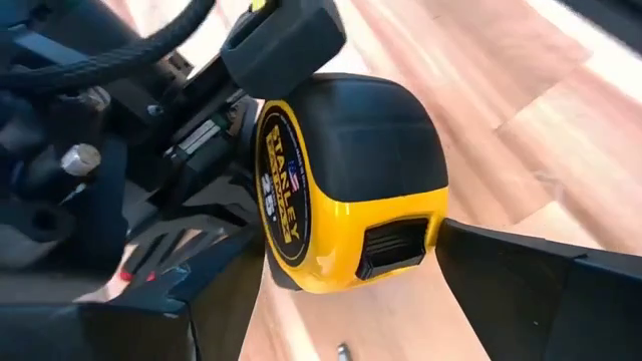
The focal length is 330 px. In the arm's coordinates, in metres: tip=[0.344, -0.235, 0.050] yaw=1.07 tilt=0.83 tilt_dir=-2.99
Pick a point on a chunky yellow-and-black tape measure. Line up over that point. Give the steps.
Chunky yellow-and-black tape measure: at (346, 186)
Spot straight below the gripper: (353, 240)
Offset right in the image ≈ 0.011 m (as if seen from straight overhead; perspective puts the point's pixel left of the landing spot)
Offset up in the image ≈ 0.012 m
Image right, in the arm's axes = (cos(yaw), sin(yaw)) = (cos(1.07), sin(1.07)) = (0.480, 0.877)
Image up, in the arm's axes = (-sin(yaw), cos(yaw)) = (-0.877, 0.480)
Move = offset right × image right + offset up × image up = 0.011 × (0.480, 0.877) + 0.012 × (-0.877, 0.480) = (-0.005, 0.015) m
New position = tip + move = (0.344, -0.235) + (-0.005, 0.015) = (0.339, -0.220) m
Distance to move = √((-0.005)² + 0.015²) = 0.016 m
Lined up before moving (within 0.02 m)? 0.016 < 0.02, so yes
